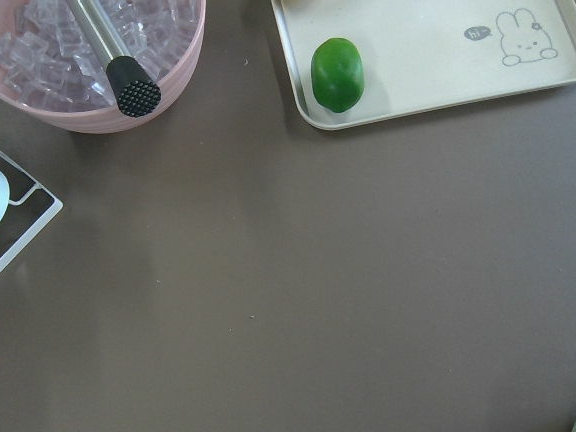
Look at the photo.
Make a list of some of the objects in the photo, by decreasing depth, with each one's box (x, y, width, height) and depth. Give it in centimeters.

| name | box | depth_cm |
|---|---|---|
| green lime | [311, 38, 54, 75] | 41.8 |
| clear plastic ice cube | [14, 5, 15, 30] | 41.7 |
| clear plastic ice cube | [56, 24, 35, 34] | 41.1 |
| clear plastic ice cube | [120, 22, 28, 34] | 41.0 |
| clear plastic ice cube | [145, 12, 31, 39] | 41.0 |
| clear plastic ice cube | [9, 31, 39, 40] | 40.7 |
| clear plastic ice cube | [72, 52, 31, 25] | 40.6 |
| clear plastic ice cube | [33, 54, 38, 36] | 40.4 |
| clear plastic ice cube | [136, 48, 31, 33] | 40.2 |
| clear plastic ice cube | [88, 74, 28, 31] | 39.8 |
| clear plastic ice cube | [3, 66, 28, 28] | 39.7 |
| metal muddler | [66, 0, 95, 117] | 32.4 |

